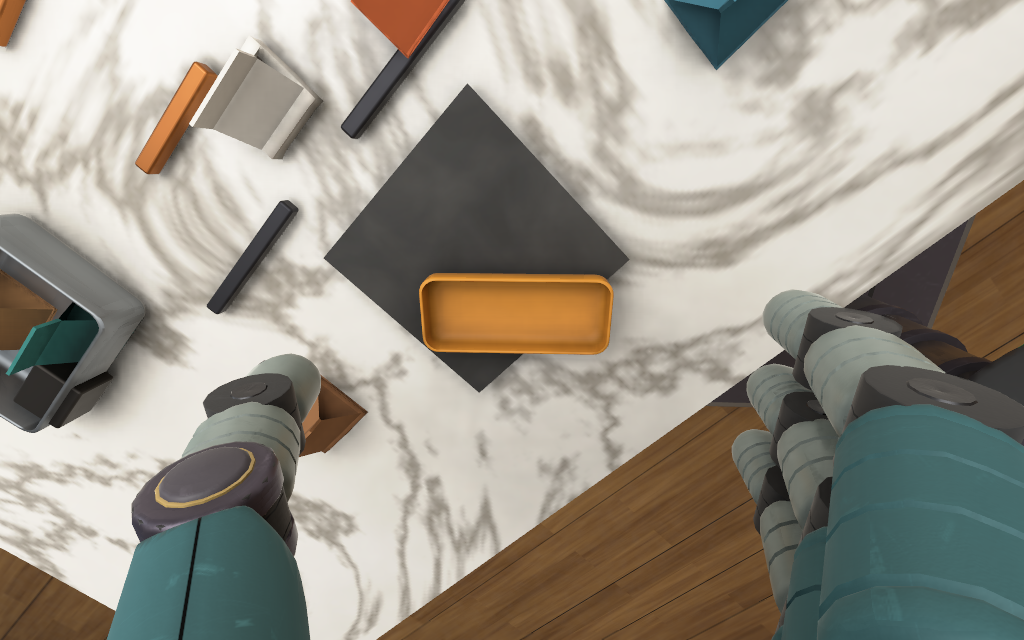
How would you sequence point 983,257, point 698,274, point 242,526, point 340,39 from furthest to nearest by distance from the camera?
point 983,257 > point 698,274 > point 340,39 > point 242,526

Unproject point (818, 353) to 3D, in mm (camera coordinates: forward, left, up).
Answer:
(133, -100, -11)

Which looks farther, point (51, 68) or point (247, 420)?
point (51, 68)

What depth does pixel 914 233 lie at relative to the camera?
25.7cm

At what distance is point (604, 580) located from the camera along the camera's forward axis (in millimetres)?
1676

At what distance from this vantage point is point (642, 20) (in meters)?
0.223

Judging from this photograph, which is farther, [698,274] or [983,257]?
[983,257]

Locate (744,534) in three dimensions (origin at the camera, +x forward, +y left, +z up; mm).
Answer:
(1557, -888, -819)

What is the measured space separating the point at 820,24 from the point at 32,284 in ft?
1.746

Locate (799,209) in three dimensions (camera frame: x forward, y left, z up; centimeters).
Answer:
(25.4, -17.9, 6.9)

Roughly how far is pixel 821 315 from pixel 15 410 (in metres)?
0.507

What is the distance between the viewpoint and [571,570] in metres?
1.664

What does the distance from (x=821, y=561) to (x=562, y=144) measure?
0.742ft

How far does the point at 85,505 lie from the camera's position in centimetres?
37.1

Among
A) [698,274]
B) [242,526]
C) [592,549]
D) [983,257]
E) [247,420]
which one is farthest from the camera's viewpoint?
[592,549]

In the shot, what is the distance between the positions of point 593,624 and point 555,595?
0.242 metres

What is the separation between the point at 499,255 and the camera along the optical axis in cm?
26.1

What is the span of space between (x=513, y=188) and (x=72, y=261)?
0.989 ft

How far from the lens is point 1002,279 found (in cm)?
117.6

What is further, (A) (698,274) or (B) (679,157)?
(A) (698,274)

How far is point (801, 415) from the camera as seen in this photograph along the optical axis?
0.497 feet

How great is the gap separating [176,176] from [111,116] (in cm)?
4.7

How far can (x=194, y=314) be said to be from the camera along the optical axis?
29.8 cm
